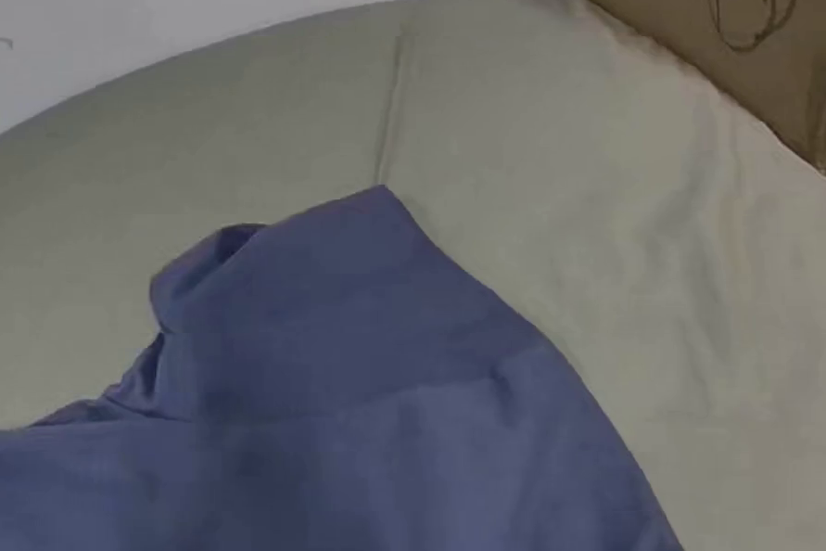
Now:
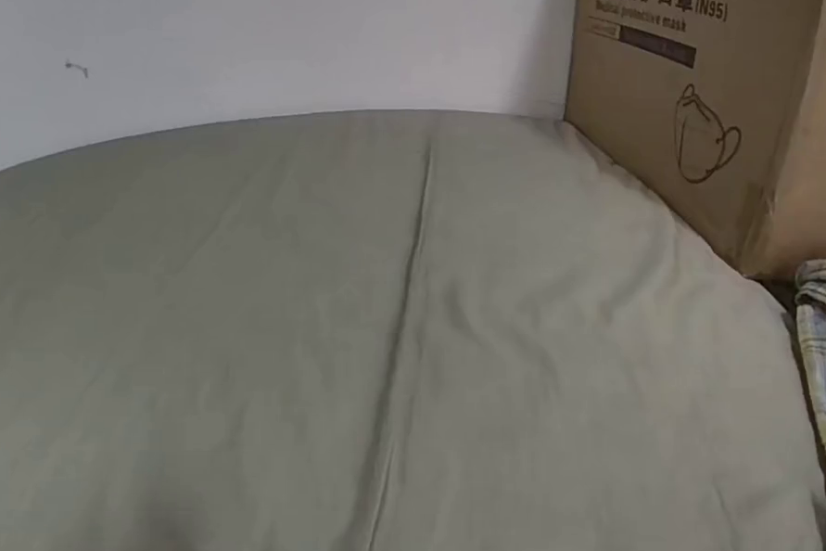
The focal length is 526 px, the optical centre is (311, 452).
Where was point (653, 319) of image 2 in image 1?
[716, 253]
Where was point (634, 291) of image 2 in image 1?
[687, 211]
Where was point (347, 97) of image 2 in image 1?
[307, 2]
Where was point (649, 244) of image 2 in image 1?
[697, 139]
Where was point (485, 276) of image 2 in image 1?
[475, 213]
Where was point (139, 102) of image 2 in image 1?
[76, 59]
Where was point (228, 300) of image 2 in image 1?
[139, 304]
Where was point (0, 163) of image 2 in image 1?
out of view
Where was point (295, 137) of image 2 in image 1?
[246, 60]
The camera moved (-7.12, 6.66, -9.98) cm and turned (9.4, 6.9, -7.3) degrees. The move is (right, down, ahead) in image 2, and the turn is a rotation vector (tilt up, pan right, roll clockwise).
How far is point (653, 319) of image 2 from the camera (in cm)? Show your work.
Match in image 1: (716, 253)
Lens distortion: too large to triangulate
Depth ≈ 37.4 cm
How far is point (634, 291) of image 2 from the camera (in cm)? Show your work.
Match in image 1: (687, 211)
Lens distortion: too large to triangulate
Depth ≈ 40.0 cm
